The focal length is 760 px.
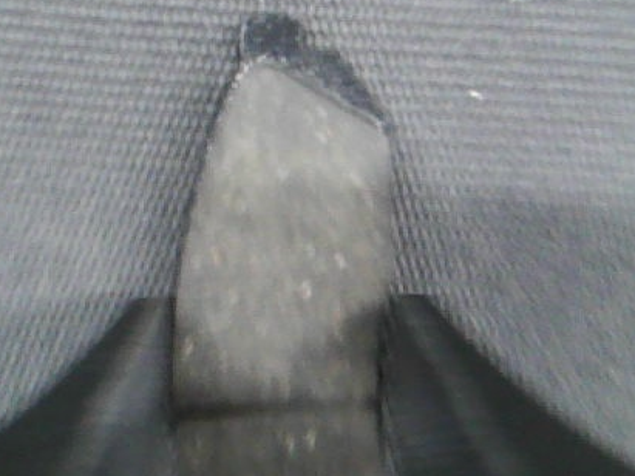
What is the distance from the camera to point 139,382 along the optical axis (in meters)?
0.09

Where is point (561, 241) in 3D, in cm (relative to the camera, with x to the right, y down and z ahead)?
(4.1, 0.0, 13.1)

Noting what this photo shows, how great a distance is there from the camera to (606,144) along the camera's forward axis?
0.13 m

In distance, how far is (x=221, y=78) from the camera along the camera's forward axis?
0.12 meters

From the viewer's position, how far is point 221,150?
0.359 ft

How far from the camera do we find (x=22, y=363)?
0.13 metres

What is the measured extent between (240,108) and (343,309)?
3.3cm

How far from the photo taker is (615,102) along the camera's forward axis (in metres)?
0.13

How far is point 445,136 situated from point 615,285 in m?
0.04

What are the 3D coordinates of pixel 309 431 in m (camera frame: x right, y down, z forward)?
(-0.001, 0.027, 0.110)

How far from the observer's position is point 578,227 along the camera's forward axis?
0.428 feet

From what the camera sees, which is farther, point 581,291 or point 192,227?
point 581,291

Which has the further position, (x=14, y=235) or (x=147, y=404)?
(x=14, y=235)

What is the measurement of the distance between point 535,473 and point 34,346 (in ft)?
0.30

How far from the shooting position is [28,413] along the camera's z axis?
0.08 metres

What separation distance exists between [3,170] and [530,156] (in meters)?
0.09

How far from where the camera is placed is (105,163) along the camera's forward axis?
0.12 m

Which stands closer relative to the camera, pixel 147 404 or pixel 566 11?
pixel 147 404

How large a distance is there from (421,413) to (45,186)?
0.236 feet

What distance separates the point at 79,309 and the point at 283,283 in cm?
4.3

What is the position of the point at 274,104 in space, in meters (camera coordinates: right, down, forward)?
(-0.006, -0.020, 0.111)
